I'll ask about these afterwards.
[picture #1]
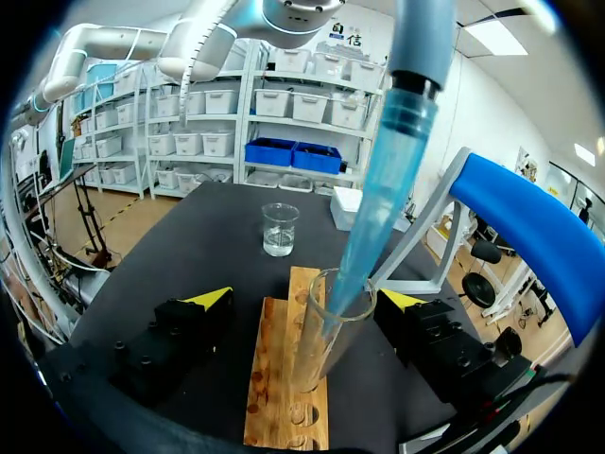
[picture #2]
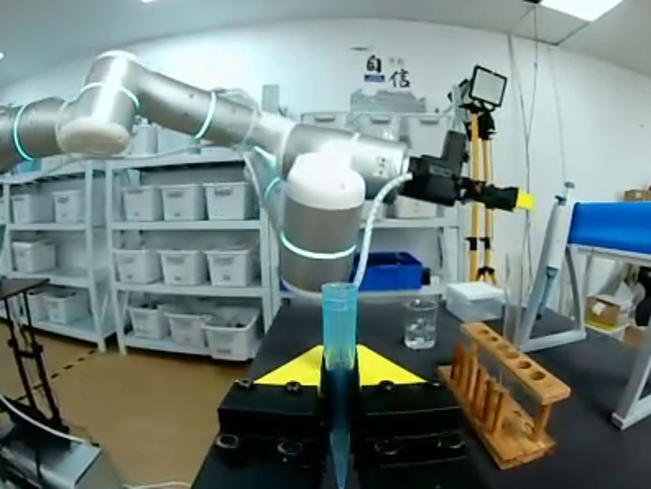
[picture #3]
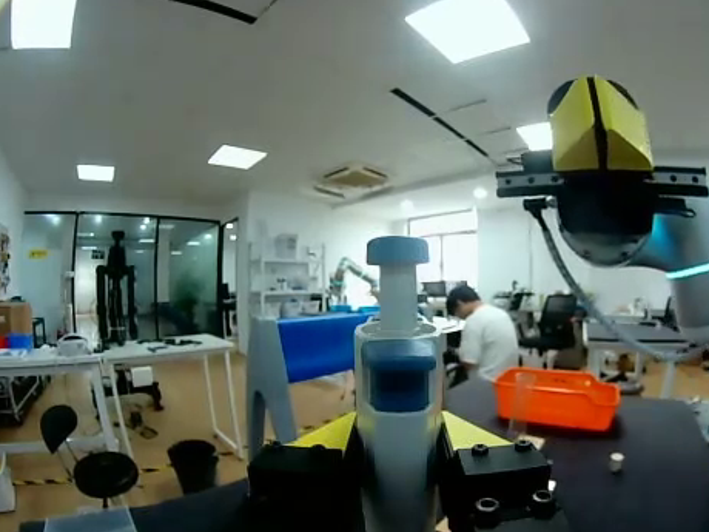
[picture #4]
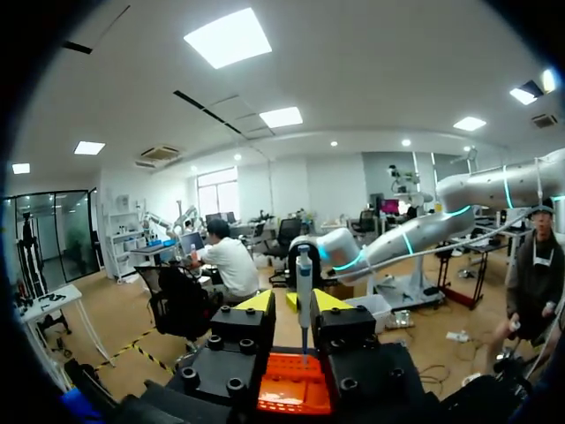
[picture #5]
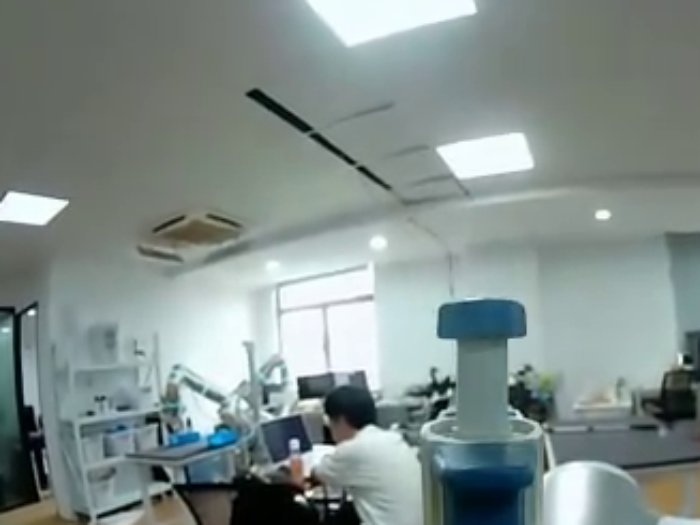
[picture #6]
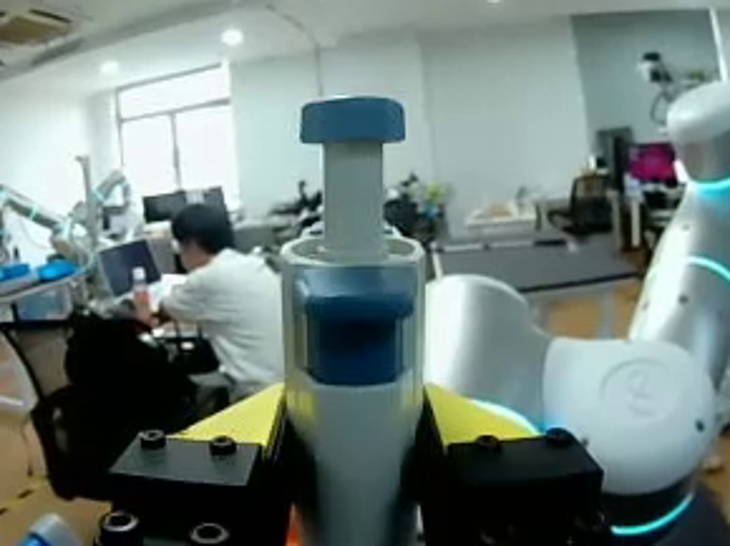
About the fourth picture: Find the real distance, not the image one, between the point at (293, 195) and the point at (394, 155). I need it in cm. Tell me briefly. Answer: About 320.3 centimeters.
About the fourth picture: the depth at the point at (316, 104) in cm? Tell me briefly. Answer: It's 233.4 centimeters away.
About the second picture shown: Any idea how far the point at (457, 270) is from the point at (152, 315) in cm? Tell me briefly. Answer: I'd say 207.5 centimeters.
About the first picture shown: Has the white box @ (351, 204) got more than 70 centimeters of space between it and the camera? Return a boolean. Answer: false
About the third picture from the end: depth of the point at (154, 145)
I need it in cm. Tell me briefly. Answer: Around 261.5 centimeters.
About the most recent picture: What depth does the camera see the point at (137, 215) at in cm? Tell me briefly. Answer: The depth is 332.3 centimeters.
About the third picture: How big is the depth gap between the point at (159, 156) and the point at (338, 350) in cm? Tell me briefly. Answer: Close to 304.0 centimeters.
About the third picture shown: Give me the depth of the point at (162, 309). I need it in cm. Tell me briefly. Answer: Looks like 502.5 centimeters.
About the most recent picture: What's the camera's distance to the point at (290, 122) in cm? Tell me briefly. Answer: About 529.6 centimeters.
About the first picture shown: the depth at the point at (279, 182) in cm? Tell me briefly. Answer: I'd estimate 200.7 centimeters.
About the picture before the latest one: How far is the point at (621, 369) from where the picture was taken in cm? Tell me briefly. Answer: About 428.3 centimeters.
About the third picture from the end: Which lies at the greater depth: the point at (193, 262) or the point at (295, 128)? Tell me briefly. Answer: The point at (295, 128) is more distant.
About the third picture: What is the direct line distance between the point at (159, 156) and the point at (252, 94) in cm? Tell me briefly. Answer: Roughly 182.1 centimeters in a straight line.
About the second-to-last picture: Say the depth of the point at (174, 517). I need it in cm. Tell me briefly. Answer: Looks like 349.5 centimeters.
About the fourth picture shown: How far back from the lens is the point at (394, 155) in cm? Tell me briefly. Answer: The camera is 462.9 centimeters from the point at (394, 155).
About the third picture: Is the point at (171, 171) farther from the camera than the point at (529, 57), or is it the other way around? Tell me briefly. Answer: The point at (171, 171), I'd say.
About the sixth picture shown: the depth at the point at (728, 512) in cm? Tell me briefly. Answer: Maybe 134.5 centimeters.
